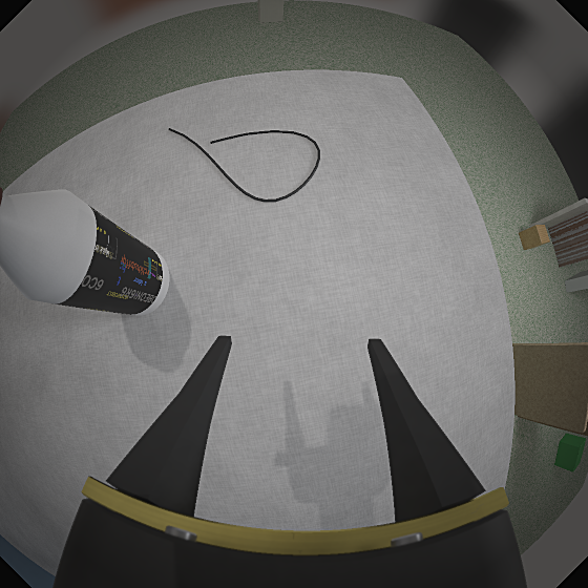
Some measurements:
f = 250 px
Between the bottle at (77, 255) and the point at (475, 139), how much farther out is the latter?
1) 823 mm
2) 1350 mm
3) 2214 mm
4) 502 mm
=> 2
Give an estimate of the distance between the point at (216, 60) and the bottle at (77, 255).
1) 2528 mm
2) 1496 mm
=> 1
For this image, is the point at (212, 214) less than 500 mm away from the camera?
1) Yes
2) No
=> 1
